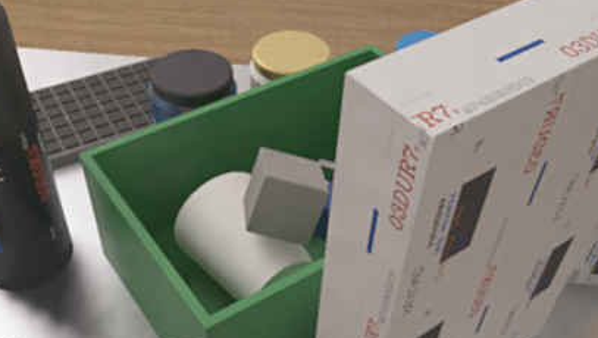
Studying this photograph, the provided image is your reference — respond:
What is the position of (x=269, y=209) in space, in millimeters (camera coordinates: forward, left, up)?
(504, 22, -30)

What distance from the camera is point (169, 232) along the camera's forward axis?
2.092 ft

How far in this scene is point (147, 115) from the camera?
746 mm

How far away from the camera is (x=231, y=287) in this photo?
534mm

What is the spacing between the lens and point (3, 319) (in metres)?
0.559

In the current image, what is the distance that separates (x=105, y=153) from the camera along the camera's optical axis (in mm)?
546

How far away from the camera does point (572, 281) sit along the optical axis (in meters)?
0.616

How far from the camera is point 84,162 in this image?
53.2 cm

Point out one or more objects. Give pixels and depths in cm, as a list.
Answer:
- cup (231, 243): 53.3 cm
- box (481, 188): 33.5 cm

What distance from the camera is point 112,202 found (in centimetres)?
50.4
